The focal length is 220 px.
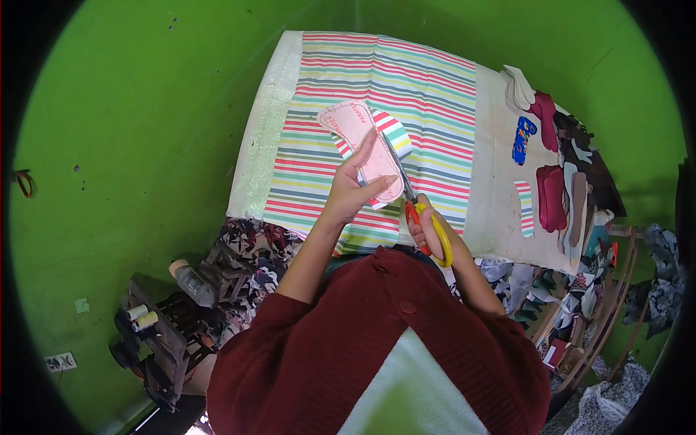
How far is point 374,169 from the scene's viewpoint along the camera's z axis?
0.312m

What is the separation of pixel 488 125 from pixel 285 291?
641mm

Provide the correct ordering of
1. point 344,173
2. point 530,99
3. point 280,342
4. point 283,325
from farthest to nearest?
point 530,99, point 344,173, point 283,325, point 280,342

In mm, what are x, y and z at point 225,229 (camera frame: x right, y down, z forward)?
(-813, 90, 1245)

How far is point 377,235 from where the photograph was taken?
1.679ft

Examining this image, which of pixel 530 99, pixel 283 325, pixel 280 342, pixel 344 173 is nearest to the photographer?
pixel 280 342

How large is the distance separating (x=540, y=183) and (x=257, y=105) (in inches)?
33.49

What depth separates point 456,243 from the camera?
0.301 metres

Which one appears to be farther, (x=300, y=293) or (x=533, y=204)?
(x=533, y=204)

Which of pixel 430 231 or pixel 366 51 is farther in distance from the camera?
pixel 366 51

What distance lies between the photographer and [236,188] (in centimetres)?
52.0

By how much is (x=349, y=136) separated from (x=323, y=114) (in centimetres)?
5.2

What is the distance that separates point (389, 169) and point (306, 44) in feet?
1.729

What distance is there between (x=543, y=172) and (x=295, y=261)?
2.371ft

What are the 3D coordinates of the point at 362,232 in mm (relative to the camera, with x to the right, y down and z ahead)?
(21, 39, 510)

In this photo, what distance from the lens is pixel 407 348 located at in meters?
0.179

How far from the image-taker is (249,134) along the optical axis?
0.515m

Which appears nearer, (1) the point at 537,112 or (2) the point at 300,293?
(2) the point at 300,293

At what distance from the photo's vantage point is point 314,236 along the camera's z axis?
1.038 feet

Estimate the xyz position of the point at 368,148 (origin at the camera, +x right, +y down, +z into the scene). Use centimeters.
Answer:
(2.0, -9.1, 29.6)

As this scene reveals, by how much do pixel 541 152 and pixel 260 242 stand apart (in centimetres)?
135.9

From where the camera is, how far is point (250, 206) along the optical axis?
52.3 centimetres

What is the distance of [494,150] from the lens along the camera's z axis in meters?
0.512
